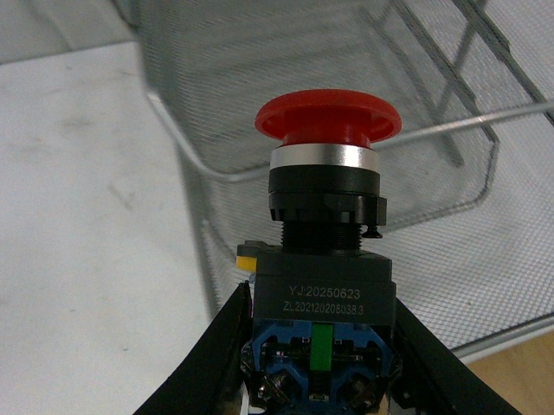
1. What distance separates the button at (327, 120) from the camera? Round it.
About 8cm
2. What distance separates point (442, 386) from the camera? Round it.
About 6cm
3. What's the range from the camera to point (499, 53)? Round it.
About 22cm
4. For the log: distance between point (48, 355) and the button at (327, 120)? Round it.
About 32cm
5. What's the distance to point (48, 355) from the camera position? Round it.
About 28cm
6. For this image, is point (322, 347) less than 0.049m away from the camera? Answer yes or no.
No
